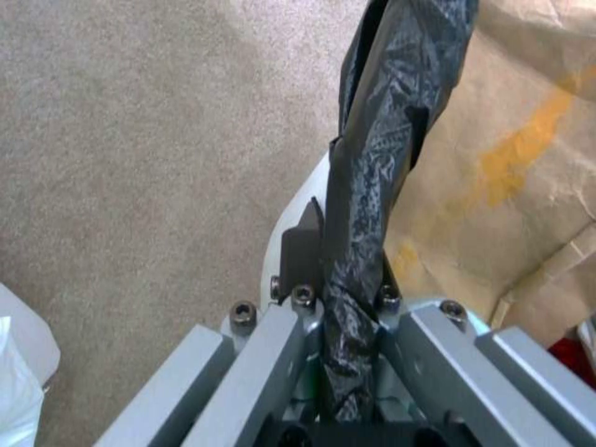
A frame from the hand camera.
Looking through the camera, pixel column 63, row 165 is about 35.5 cm away.
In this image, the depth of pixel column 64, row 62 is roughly 38.1 cm.
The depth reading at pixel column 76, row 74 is 38.4 cm.
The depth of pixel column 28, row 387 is 16.0 cm.
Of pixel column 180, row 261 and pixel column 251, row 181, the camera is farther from pixel column 251, row 181.
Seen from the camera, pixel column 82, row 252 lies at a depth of 34.4 cm.
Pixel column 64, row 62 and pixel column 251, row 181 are 26.2 cm apart.
